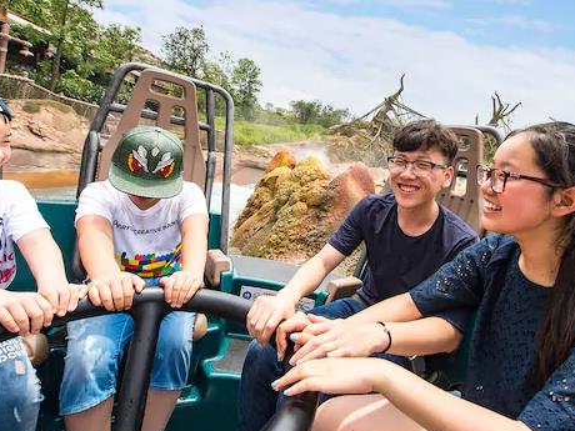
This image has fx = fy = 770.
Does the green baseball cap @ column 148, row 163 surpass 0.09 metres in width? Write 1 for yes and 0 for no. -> 1
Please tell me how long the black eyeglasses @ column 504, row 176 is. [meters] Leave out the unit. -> 0.15
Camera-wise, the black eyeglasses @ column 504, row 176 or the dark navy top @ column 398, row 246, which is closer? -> black eyeglasses
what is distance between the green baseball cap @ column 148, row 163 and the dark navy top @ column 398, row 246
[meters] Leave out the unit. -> 0.64
